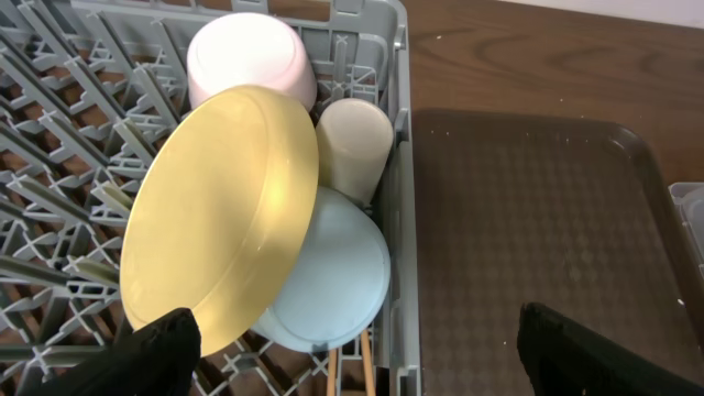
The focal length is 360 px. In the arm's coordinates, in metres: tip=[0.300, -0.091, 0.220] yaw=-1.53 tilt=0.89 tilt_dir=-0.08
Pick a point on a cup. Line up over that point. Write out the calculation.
Cup: at (245, 48)
Going straight down, the gripper lands at: (320, 345)
Error right in the picture: about -0.072 m
Error up in the picture: about 0.226 m
Picture right, in the arm's axes = (cos(yaw), sin(yaw)) = (cos(-1.53), sin(-1.53)) = (0.041, -0.999)
Picture up, in the arm's axes = (-sin(yaw), cos(yaw)) = (0.999, 0.041)
Move = error right * picture right + error up * picture up = -0.072 * (0.041, -0.999) + 0.226 * (0.999, 0.041) = (0.223, 0.081) m
Goal = tip + move = (0.300, -0.091) + (0.223, 0.081) = (0.523, -0.010) m
Length of the move = sqrt(0.223^2 + 0.081^2) = 0.237 m
Lined up before the move (within 0.02 m)? 0.237 >= 0.02, so no
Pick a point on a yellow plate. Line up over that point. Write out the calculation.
Yellow plate: at (221, 213)
Going straight down, the gripper lands at: (320, 345)
Error right in the picture: about -0.059 m
Error up in the picture: about 0.064 m
Picture right, in the arm's axes = (cos(yaw), sin(yaw)) = (cos(-1.53), sin(-1.53)) = (0.041, -0.999)
Picture up, in the arm's axes = (-sin(yaw), cos(yaw)) = (0.999, 0.041)
Move = error right * picture right + error up * picture up = -0.059 * (0.041, -0.999) + 0.064 * (0.999, 0.041) = (0.062, 0.062) m
Goal = tip + move = (0.300, -0.091) + (0.062, 0.062) = (0.362, -0.029) m
Length of the move = sqrt(0.062^2 + 0.062^2) = 0.088 m
Lined up before the move (within 0.02 m)? 0.088 >= 0.02, so no
